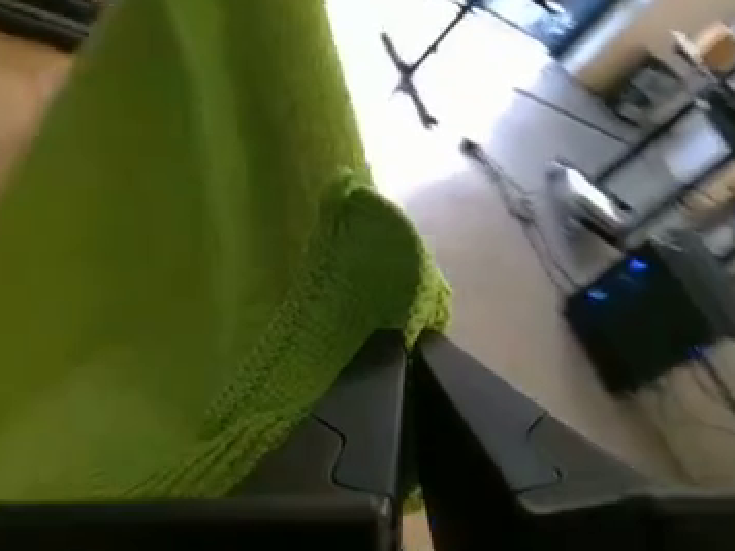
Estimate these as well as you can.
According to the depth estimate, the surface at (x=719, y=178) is 346cm from the camera.
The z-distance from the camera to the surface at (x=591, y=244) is 382cm.
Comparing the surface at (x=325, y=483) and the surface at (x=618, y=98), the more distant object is the surface at (x=618, y=98).
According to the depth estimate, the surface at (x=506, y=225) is 331cm from the camera.
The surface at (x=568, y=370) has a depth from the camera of 286cm.
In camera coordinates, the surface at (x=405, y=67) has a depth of 370cm.
